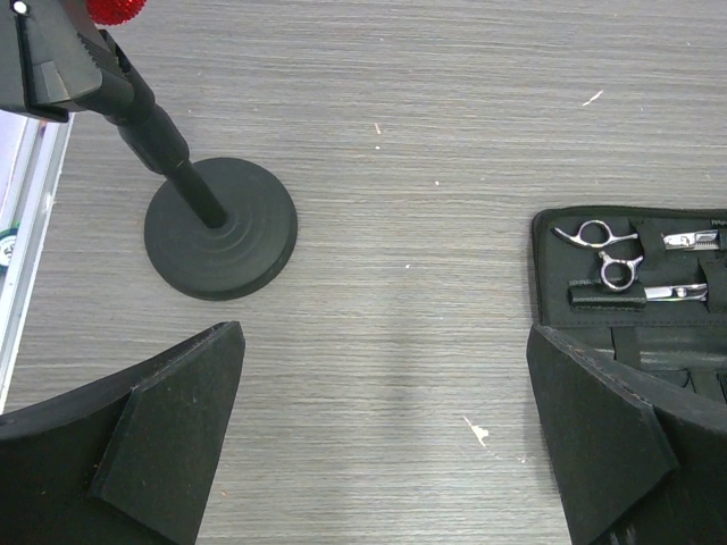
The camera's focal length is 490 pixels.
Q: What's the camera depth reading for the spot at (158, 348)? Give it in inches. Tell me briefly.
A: Looks like 14 in.
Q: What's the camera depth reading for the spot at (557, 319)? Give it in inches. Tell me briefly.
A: Looks like 14 in.
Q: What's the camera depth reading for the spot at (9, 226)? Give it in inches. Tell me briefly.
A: Looks like 16 in.
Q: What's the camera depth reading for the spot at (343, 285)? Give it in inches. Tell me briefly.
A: Looks like 14 in.
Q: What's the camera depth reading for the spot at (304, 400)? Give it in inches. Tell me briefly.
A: Looks like 13 in.
